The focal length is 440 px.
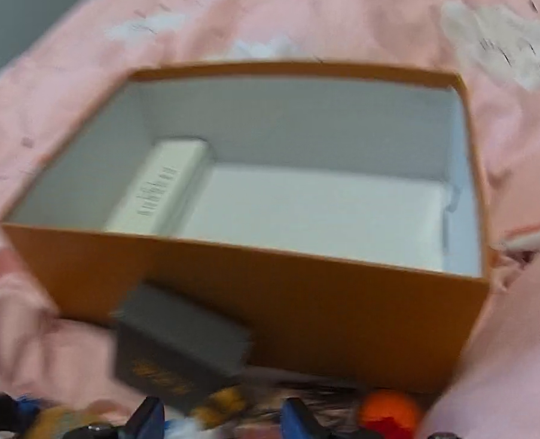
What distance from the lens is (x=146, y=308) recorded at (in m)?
0.23

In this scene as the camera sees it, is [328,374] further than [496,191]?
No

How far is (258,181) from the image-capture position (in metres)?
0.43

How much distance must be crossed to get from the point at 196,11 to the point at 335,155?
306 mm

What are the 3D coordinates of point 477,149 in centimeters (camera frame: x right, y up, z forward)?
(13.4, 4.9, 26.6)

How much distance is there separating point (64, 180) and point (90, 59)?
0.36 m

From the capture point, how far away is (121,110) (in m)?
0.39

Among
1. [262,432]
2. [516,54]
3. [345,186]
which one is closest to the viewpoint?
[262,432]

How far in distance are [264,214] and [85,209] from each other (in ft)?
0.51

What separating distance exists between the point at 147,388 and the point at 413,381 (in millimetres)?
166

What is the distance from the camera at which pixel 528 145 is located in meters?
0.37

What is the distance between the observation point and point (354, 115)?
1.257 ft

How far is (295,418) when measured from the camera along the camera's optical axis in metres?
0.11

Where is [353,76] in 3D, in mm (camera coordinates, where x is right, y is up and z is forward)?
(70, 120, 357)

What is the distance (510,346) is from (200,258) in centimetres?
17.1

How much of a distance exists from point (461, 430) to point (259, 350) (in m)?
0.14

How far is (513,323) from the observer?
0.23 meters

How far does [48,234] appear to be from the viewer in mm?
247

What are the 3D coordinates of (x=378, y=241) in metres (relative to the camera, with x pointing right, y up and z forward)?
(0.090, -0.017, 0.366)

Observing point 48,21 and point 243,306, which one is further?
point 48,21

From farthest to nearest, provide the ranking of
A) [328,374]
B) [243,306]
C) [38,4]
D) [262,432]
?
1. [38,4]
2. [328,374]
3. [243,306]
4. [262,432]

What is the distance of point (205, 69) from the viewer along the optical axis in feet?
1.27
